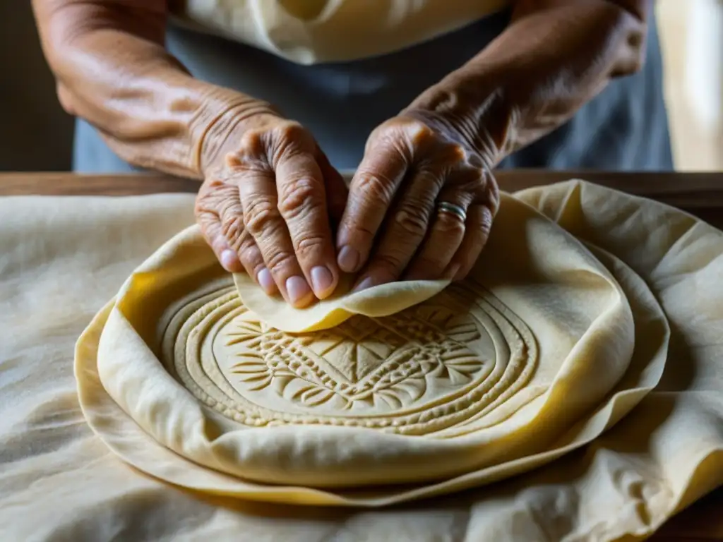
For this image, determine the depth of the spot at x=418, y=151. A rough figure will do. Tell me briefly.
I'd say 28 in.

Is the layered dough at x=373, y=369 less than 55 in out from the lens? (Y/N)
Y

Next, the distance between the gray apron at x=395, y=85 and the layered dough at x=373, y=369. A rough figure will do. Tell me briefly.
I'd say 13 in.

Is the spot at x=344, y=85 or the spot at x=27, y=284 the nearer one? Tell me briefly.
The spot at x=27, y=284 is nearer the lens.

